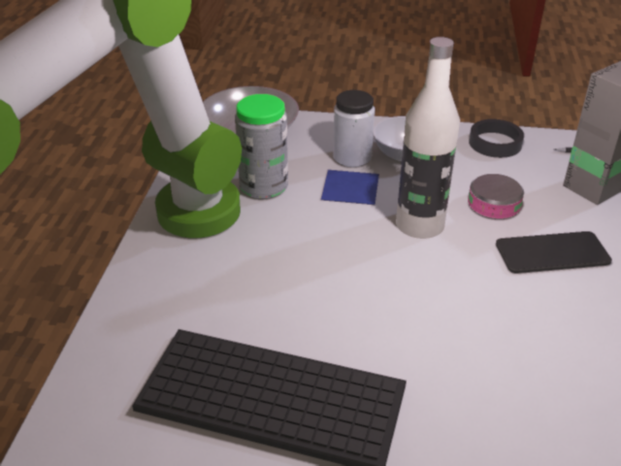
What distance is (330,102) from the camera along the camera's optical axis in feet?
8.999

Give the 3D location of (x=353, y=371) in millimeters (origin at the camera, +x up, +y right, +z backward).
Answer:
(-169, 53, -907)

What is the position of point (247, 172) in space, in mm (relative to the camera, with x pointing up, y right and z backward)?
(96, -100, -1180)

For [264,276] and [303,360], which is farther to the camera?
[264,276]

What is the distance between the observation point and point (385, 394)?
0.875 meters

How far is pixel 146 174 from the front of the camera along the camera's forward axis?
7.777 feet

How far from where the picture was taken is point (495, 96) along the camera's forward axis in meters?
2.780

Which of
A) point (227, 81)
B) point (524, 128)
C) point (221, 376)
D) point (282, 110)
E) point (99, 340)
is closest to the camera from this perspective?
point (221, 376)

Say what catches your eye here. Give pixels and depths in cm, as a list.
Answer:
- bottle (429,149): 103.3 cm
- tile (350,187): 123.3 cm
- jar (262,146): 114.2 cm

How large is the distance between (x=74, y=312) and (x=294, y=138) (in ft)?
2.818

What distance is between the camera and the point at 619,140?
1.126m

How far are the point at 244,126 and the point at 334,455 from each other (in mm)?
530

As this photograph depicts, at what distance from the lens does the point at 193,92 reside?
1.006 meters

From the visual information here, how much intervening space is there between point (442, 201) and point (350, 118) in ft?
0.744

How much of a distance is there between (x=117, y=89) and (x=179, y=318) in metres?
2.015

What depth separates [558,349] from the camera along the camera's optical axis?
954 mm

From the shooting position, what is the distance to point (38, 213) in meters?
2.208

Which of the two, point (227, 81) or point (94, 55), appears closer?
point (94, 55)
